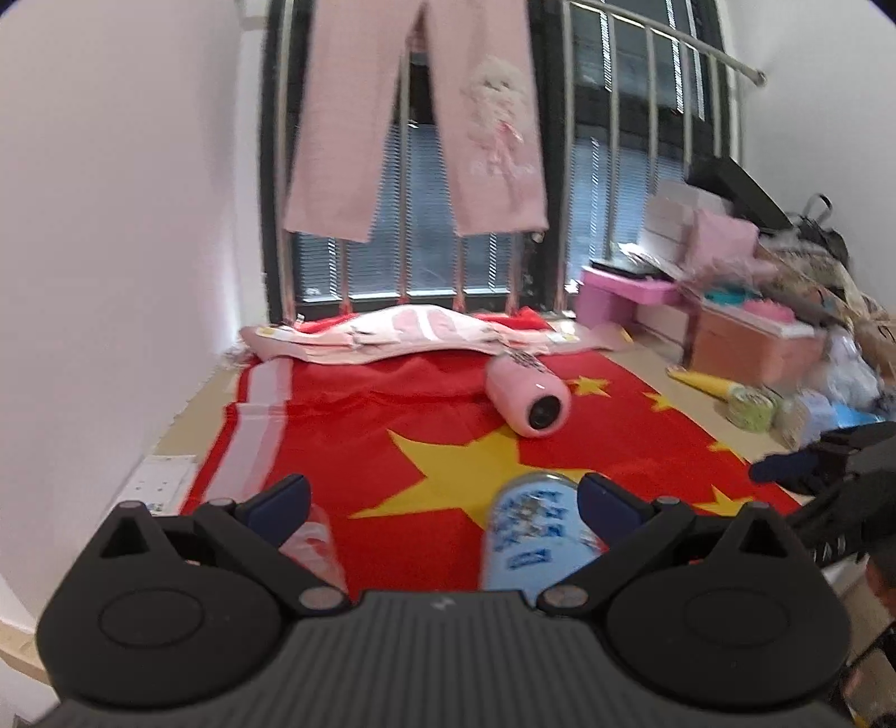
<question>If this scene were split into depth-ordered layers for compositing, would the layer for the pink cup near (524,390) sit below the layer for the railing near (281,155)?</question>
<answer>no</answer>
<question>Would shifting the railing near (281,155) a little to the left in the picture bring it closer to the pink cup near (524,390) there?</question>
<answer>no</answer>
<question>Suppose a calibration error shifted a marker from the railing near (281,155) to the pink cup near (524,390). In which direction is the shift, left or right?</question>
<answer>right</answer>
